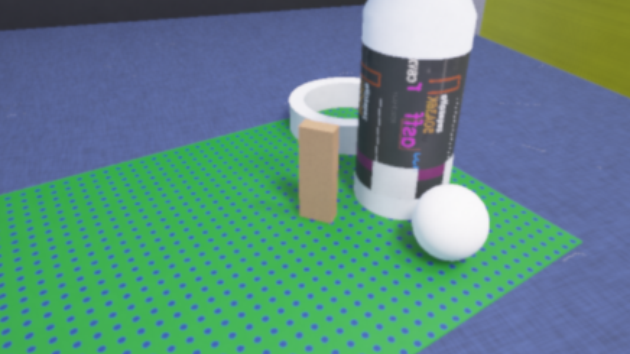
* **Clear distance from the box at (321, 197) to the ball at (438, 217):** 4.7 cm
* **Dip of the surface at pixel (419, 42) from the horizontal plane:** 90°
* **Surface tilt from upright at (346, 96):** 0°
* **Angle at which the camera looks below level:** 33°
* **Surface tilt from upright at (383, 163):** 0°
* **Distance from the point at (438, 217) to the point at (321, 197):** 7.1 cm
